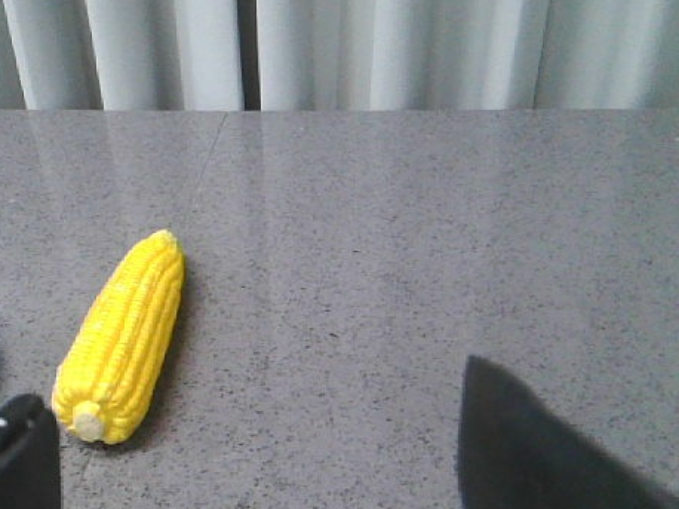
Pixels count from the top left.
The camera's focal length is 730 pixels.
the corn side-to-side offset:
Left 0.075 meters
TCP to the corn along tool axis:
0.219 meters
